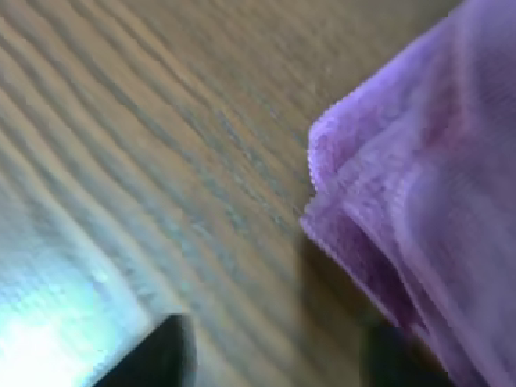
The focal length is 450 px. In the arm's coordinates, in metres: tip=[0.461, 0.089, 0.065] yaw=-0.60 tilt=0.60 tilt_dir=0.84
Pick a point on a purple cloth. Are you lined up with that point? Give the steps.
Purple cloth: pixel (509, 212)
Going straight down, the gripper lands at: (254, 296)
Offset right in the picture: about 0.075 m
Offset up in the picture: about 0.029 m
Picture right, in the arm's axes = (cos(yaw), sin(yaw)) = (cos(-0.60), sin(-0.60)) = (0.825, -0.565)
Picture up, in the arm's axes = (-sin(yaw), cos(yaw)) = (0.565, 0.825)
Move = offset right * picture right + offset up * picture up = 0.075 * (0.825, -0.565) + 0.029 * (0.565, 0.825) = (0.078, -0.018) m
Target = tip + move = (0.461, 0.089) + (0.078, -0.018) = (0.539, 0.071) m
Length of the move = sqrt(0.078^2 + (-0.018)^2) = 0.080 m
Lined up (within 0.02 m)? 0.080 >= 0.02, so no
